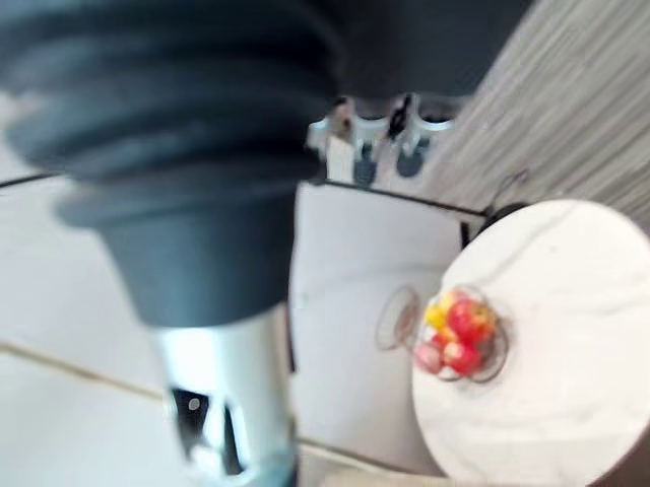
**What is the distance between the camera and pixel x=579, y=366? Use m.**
I'd say 0.41 m.

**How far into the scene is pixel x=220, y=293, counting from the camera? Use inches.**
The depth is 2 in.

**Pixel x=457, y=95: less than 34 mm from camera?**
No.

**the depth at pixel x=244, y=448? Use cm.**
I'd estimate 7 cm.

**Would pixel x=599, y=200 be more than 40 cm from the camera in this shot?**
Yes.

